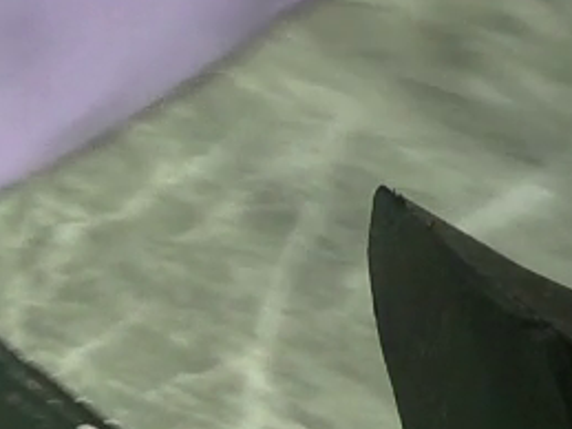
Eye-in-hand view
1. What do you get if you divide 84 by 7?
12
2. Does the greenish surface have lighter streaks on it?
Yes, pale streaks run across it.
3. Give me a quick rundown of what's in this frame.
A dark pointed piece, likely part of the gripper, is over a mottled greenish surface with pale streaks, with a smooth lilac area at top left and a dark edge at bottom left.
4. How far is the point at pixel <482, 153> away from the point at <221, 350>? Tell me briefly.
About 0.103 m apart.
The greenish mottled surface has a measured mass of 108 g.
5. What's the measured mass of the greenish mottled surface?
Its measured mass is 108 g.
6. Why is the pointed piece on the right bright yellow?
It isn't yellow; the pointed piece is dark, close to black.
